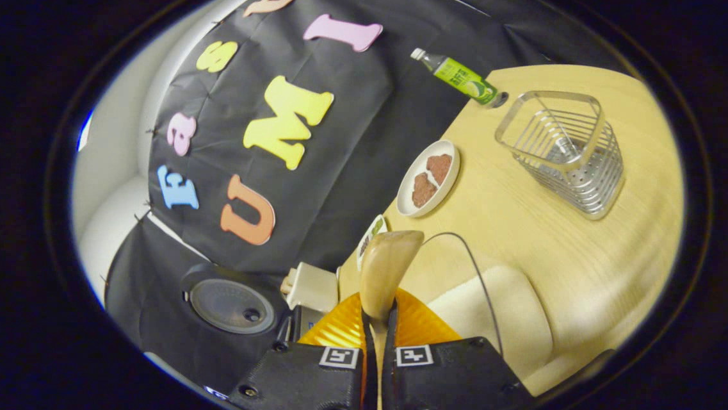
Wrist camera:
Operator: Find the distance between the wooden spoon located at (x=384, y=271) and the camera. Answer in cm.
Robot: 9.2
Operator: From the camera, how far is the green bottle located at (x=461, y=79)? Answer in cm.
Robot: 30.3
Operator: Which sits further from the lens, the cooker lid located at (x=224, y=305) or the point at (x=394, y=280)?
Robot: cooker lid located at (x=224, y=305)
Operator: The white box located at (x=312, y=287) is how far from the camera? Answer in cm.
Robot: 57.7
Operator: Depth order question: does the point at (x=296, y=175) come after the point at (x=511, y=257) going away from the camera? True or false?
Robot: True
